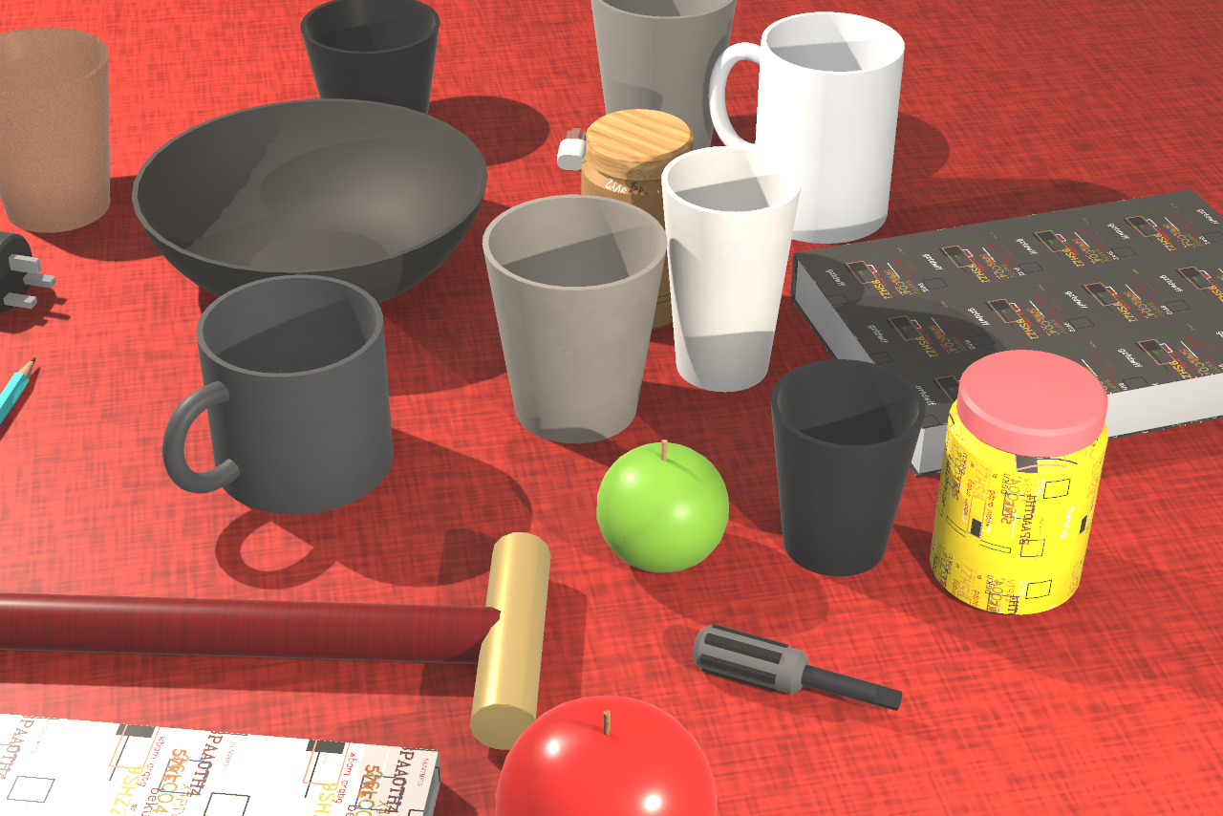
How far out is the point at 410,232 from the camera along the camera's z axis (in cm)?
113.1

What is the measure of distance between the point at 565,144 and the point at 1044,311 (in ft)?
1.110

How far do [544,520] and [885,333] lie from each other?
0.212m

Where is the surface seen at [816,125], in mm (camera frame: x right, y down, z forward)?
(116, -160, 1098)

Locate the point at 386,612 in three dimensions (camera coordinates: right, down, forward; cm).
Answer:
(-9.7, 8.8, 84.1)

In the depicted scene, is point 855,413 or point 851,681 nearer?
point 851,681

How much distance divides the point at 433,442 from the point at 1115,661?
1.148 ft

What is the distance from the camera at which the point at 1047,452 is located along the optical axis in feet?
2.693

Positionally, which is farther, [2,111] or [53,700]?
[2,111]

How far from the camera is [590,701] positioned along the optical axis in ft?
2.396

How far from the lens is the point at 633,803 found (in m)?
0.695

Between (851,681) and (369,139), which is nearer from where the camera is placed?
(851,681)

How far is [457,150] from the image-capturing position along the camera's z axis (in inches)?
44.21

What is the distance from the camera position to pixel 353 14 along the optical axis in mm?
1238

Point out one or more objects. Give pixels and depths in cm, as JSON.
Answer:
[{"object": "screwdriver", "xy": [778, 667], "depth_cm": 82.7}, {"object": "jar", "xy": [1019, 482], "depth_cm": 82.8}]

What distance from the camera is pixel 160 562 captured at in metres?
0.905

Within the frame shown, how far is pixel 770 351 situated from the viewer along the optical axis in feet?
3.357

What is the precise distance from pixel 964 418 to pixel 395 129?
1.487 feet
